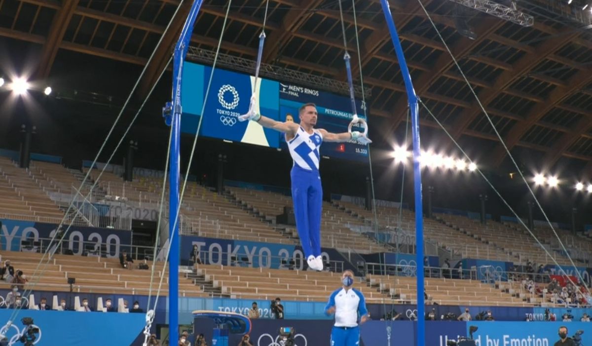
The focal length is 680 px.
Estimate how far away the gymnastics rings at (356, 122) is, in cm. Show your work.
Endpoints: (347, 126), (368, 130)
Real size ≈ 24.7 cm
Size in the image = √((368 - 347)² + (130 - 126)²) = 21 px
Depth = focal length · real size / size in the image = 680 · 24.7 / 21 = 799.8 cm
